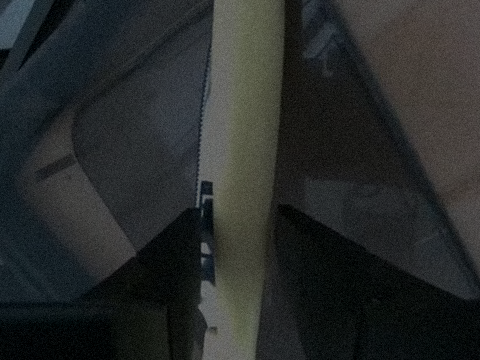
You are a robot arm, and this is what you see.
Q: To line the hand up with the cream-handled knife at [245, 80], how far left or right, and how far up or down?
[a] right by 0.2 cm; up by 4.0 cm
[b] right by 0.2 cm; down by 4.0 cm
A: a
